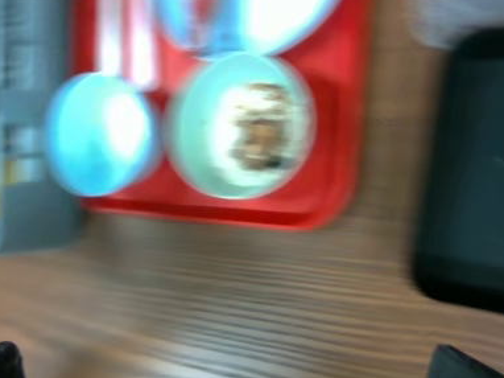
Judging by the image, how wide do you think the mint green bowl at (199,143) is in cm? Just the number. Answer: 12.5
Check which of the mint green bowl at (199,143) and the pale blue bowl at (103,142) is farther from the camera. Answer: pale blue bowl
